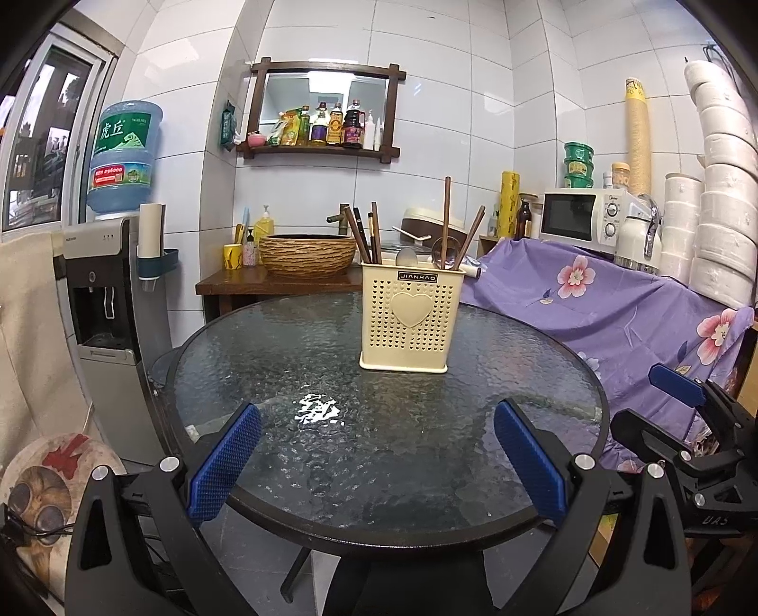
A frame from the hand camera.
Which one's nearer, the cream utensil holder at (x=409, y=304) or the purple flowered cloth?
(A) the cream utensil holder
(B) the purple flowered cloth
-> A
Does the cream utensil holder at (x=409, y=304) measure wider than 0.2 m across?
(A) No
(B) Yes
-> A
